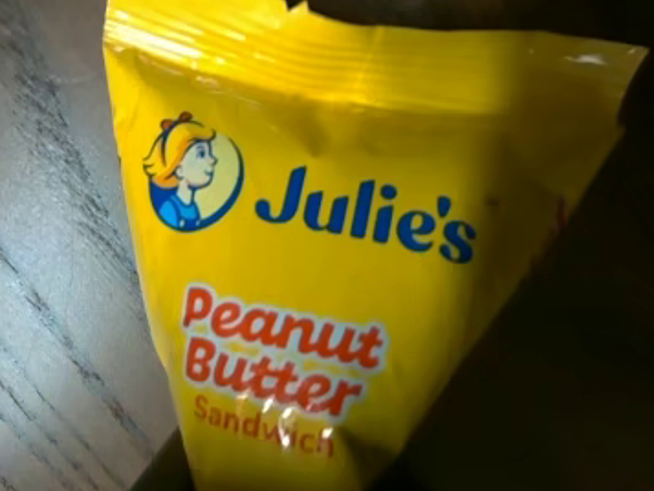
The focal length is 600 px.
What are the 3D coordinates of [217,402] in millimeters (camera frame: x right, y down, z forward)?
(-14, 20, 75)

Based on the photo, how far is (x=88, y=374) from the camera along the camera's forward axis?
0.321 ft

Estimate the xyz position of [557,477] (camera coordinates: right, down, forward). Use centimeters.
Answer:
(4.0, 4.0, 10.7)

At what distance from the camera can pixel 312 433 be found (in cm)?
7.5

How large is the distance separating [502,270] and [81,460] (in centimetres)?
7.7

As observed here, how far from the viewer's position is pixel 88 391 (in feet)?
0.322

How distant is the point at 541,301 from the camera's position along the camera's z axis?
101 mm

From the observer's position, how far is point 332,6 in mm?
91

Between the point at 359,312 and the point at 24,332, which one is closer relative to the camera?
the point at 359,312

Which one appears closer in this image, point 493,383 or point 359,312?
point 359,312

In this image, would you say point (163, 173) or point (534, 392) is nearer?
point (163, 173)

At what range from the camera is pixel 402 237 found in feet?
0.252

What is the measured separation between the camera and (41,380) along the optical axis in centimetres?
9.8

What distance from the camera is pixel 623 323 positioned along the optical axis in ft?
0.338

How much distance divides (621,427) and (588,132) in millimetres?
52

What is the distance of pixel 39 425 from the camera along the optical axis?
0.099 meters

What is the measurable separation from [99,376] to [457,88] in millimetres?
73

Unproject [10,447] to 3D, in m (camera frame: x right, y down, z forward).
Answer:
(-0.055, 0.036, 0.099)

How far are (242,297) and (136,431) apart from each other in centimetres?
4.2

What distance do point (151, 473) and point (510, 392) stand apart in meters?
0.061
